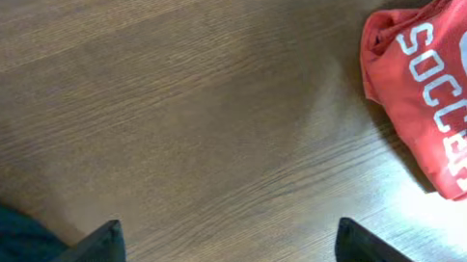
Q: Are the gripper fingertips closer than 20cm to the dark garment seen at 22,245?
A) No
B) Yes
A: A
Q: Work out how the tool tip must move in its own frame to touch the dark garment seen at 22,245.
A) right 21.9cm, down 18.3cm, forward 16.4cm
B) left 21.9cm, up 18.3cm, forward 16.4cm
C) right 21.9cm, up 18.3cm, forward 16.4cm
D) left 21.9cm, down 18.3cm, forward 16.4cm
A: D
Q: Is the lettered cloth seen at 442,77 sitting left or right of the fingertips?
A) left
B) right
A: B
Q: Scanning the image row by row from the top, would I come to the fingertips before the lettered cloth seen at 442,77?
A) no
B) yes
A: A
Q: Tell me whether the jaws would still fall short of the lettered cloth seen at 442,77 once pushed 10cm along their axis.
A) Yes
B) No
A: A
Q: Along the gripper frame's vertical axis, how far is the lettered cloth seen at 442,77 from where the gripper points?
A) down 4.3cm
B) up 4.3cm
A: A
